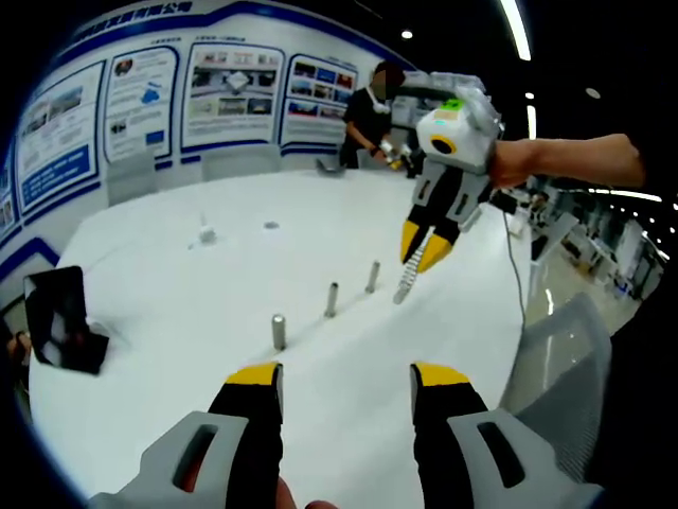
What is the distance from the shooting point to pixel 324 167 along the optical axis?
1.115m

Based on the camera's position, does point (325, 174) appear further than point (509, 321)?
Yes

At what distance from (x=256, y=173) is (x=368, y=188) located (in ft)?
1.854

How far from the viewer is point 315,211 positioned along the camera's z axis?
0.664 metres

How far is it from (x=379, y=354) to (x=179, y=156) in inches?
83.54

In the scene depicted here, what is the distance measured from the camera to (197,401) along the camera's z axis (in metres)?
0.173

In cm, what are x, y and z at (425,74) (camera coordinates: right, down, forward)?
(97.8, -219.1, 185.8)

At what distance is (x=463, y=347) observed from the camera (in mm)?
298

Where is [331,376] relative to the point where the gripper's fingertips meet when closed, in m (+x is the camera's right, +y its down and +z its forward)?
(-0.017, 0.080, 0.125)

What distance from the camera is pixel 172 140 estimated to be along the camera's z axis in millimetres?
1291

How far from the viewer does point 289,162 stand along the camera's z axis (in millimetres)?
2265

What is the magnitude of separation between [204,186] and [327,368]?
35.42 inches

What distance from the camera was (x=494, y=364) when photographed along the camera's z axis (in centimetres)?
26.8

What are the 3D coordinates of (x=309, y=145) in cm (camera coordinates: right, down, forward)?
(-37.3, -129.3, 230.6)

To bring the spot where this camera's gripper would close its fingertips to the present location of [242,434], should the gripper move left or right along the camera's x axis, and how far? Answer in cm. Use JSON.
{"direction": "left", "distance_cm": 3.5}

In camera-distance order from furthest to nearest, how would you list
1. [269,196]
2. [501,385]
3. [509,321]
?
[269,196]
[509,321]
[501,385]

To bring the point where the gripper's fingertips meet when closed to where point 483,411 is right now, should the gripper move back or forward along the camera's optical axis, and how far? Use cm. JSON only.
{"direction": "back", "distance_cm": 6.3}

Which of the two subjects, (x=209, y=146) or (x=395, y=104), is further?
(x=395, y=104)

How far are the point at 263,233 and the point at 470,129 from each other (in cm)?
46.5

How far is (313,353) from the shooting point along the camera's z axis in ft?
0.872

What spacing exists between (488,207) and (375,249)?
52.43 inches

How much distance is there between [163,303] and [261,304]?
0.170 m

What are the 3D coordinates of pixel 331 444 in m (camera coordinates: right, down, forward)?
(-0.012, 0.185, 0.169)

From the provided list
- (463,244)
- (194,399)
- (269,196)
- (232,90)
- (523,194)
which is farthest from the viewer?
(523,194)

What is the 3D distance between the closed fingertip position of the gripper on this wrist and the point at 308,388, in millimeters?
144

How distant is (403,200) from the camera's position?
93.6 cm
